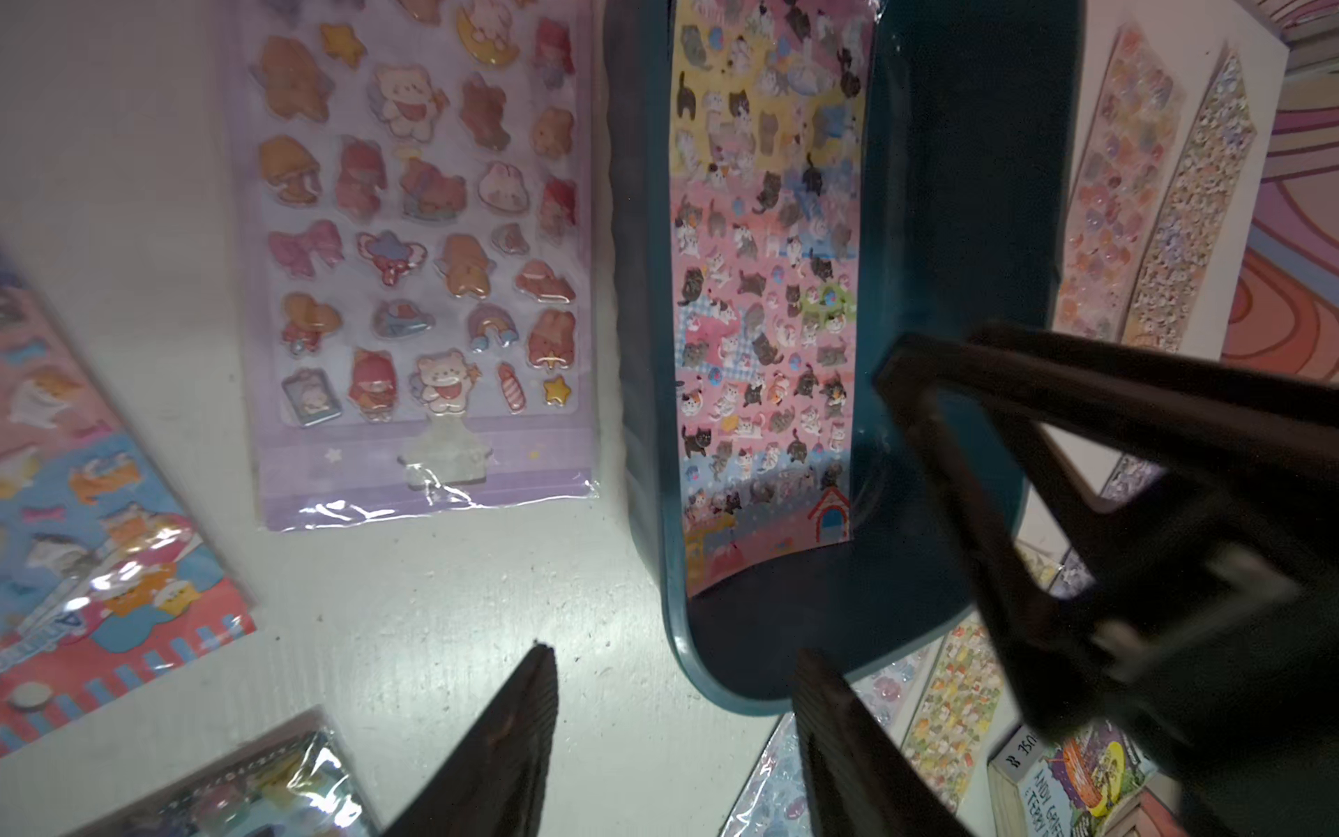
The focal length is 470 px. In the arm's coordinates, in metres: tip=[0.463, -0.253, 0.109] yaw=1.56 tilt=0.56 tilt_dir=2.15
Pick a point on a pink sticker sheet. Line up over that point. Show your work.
Pink sticker sheet: at (118, 594)
Spot straight below the gripper: (559, 519)
Offset right in the picture ≈ -0.116 m
Offset up in the picture ≈ 0.002 m
Picture right, in the arm's axes = (cos(yaw), sin(yaw)) = (cos(1.56), sin(1.56)) = (0.011, 1.000)
Picture up, in the arm's axes = (-sin(yaw), cos(yaw)) = (-1.000, 0.011)
Move = offset right * picture right + offset up * picture up = -0.116 * (0.011, 1.000) + 0.002 * (-1.000, 0.011) = (-0.003, -0.116) m
Goal = tip + move = (0.463, -0.253) + (-0.003, -0.116) = (0.460, -0.369) m
Distance to move = sqrt((-0.003)^2 + (-0.116)^2) = 0.116 m
Lined up already (within 0.02 m)? 0.116 >= 0.02, so no
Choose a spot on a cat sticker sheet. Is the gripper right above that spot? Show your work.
Cat sticker sheet: at (769, 79)
Spot straight below the gripper: (559, 519)
Offset right in the picture ≈ 0.086 m
Offset up in the picture ≈ 0.154 m
Picture right, in the arm's axes = (cos(yaw), sin(yaw)) = (cos(1.56), sin(1.56)) = (0.011, 1.000)
Picture up, in the arm's axes = (-sin(yaw), cos(yaw)) = (-1.000, 0.011)
Move = offset right * picture right + offset up * picture up = 0.086 * (0.011, 1.000) + 0.154 * (-1.000, 0.011) = (-0.153, 0.088) m
Goal = tip + move = (0.463, -0.253) + (-0.153, 0.088) = (0.310, -0.165) m
Distance to move = sqrt((-0.153)^2 + 0.088^2) = 0.177 m
Lined up (within 0.02 m)? 0.177 >= 0.02, so no
